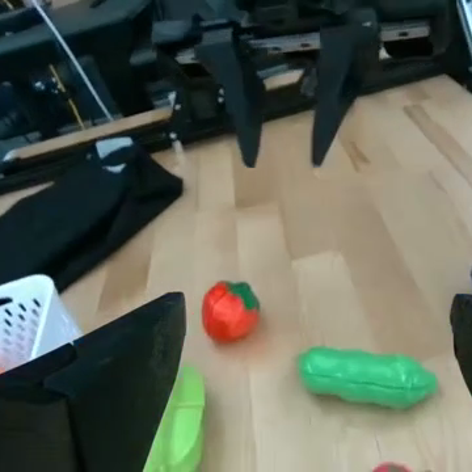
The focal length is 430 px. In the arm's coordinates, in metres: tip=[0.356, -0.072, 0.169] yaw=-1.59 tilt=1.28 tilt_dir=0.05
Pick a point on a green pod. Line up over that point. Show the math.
Green pod: at (380, 379)
Where the gripper would land: below the image
Gap right in the image ≈ 0.018 m
Gap up in the image ≈ 0.077 m
Image right, in the arm's axes = (cos(yaw), sin(yaw)) = (cos(-1.59), sin(-1.59)) = (-0.019, -1.000)
Image up, in the arm's axes = (-sin(yaw), cos(yaw)) = (1.000, -0.019)
Move = gap right * image right + gap up * image up = 0.018 * (-0.019, -1.000) + 0.077 * (1.000, -0.019) = (0.077, -0.019) m
Target = tip + move = (0.356, -0.072) + (0.077, -0.019) = (0.433, -0.091) m
Distance to move = sqrt(0.077^2 + (-0.019)^2) = 0.079 m
Lined up before the move (within 0.02 m)? 0.079 >= 0.02, so no
